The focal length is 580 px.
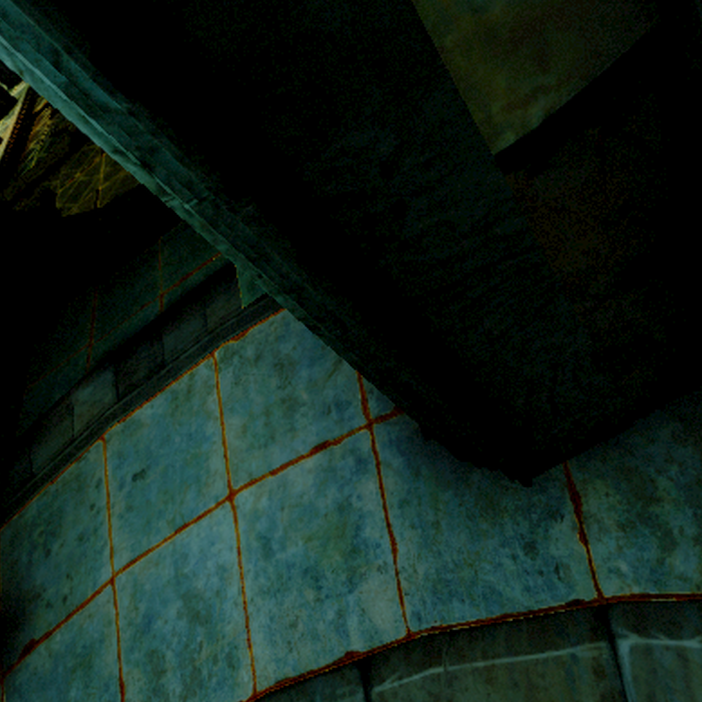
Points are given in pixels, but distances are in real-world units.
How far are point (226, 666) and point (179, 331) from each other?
225 centimetres

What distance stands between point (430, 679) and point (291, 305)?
60.7 inches

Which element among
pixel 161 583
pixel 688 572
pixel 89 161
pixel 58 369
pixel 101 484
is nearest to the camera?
pixel 688 572

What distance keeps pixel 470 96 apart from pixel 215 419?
2840mm

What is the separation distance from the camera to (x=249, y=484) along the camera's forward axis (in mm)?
3195

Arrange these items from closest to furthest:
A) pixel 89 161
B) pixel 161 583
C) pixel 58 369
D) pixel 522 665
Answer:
pixel 522 665 → pixel 161 583 → pixel 58 369 → pixel 89 161

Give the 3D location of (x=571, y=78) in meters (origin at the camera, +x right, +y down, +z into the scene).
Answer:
(0.45, -0.56, 1.14)

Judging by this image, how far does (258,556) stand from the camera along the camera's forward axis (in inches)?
116

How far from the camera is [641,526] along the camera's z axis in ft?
7.14

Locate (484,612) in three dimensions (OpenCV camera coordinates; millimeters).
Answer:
(484, 945, 2319)

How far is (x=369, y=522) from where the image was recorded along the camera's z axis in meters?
2.73

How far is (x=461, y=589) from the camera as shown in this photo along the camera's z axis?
7.86 feet

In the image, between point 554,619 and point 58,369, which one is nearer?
point 554,619

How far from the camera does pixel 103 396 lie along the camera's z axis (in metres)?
4.35

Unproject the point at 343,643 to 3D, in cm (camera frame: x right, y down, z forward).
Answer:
(-4, 117, 254)

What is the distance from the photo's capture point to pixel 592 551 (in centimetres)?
222

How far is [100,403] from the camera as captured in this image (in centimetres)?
433

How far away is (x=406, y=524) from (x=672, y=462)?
106 centimetres

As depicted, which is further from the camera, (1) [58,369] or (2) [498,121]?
(1) [58,369]

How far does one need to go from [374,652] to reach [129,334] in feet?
10.4

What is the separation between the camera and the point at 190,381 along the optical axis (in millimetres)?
3884

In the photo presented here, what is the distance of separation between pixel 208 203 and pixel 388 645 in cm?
195

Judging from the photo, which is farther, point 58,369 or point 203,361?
point 58,369
